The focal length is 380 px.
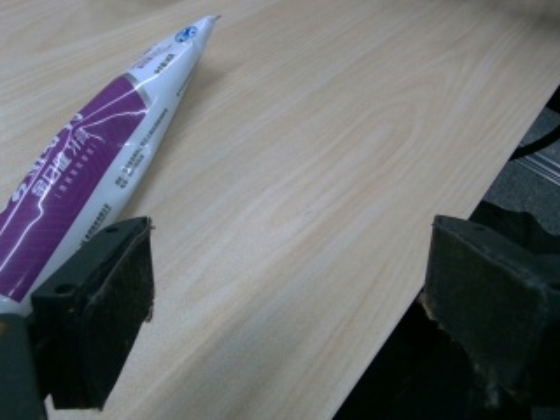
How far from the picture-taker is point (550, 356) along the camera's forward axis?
66 mm

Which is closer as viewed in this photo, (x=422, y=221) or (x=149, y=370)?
(x=149, y=370)

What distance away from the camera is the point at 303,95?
226 millimetres

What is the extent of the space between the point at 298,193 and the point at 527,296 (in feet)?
0.405

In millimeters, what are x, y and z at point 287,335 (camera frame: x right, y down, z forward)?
(3, 48, 145)

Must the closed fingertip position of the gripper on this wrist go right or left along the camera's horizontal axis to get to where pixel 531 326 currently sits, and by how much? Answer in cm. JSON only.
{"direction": "right", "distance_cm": 3.9}

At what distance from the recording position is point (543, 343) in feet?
0.215

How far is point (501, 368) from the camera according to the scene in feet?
0.239

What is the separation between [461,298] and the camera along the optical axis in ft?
0.281

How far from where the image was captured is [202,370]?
133mm

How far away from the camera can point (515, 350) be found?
7.0 centimetres

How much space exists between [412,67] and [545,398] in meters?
0.233

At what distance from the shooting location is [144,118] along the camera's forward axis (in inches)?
6.62

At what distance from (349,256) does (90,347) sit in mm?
123

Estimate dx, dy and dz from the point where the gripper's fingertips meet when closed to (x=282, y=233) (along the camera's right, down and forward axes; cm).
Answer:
(-0.3, 0.3, 5.6)

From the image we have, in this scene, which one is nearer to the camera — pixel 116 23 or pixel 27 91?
pixel 27 91

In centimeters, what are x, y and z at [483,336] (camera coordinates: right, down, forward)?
(4.1, 2.6, 7.8)

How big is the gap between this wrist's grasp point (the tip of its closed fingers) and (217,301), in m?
0.052

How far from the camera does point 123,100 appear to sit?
0.541 ft

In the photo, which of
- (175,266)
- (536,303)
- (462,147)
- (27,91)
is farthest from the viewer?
(462,147)

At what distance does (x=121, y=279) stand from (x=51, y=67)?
0.619ft

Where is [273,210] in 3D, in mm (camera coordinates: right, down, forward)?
(-3, 0, 176)

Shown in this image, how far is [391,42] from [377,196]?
0.141 m

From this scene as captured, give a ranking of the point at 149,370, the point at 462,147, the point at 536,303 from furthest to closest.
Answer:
the point at 462,147, the point at 149,370, the point at 536,303

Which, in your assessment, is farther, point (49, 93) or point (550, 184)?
point (550, 184)

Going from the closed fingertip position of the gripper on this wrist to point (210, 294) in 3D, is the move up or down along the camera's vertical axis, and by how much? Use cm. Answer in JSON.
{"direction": "down", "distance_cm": 2.6}

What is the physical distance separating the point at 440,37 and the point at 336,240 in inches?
7.99
